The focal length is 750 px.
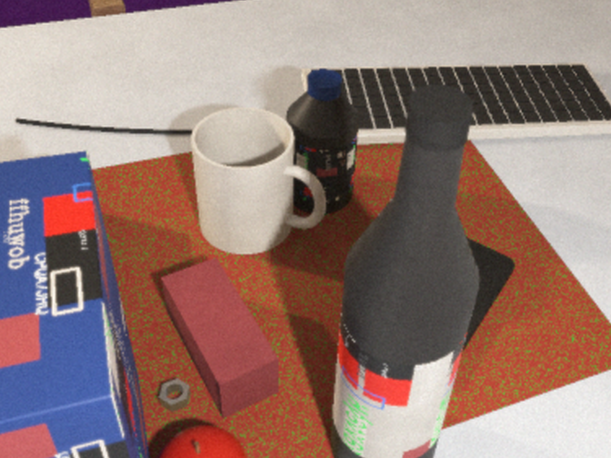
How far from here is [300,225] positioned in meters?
0.667

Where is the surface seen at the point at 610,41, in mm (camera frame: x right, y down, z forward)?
(413, -254, 962)

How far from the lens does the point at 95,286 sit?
14.27 inches

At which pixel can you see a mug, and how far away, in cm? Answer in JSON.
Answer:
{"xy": [251, 193], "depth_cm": 62.6}

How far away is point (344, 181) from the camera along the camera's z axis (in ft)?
2.283

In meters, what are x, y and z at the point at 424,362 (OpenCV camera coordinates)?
(0.067, 0.074, 0.415)

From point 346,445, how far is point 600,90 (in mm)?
566

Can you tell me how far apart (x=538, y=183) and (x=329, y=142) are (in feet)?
0.797

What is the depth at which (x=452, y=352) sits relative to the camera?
422 millimetres

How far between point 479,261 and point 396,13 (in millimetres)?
460

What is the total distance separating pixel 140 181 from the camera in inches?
29.23

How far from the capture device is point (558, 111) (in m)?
0.814

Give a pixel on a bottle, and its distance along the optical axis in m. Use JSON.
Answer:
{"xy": [406, 307], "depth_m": 0.387}

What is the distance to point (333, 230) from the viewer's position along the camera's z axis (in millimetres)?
700

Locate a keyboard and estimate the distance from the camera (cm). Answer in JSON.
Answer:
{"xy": [494, 95], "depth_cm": 83.3}

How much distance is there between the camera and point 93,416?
1.076 feet
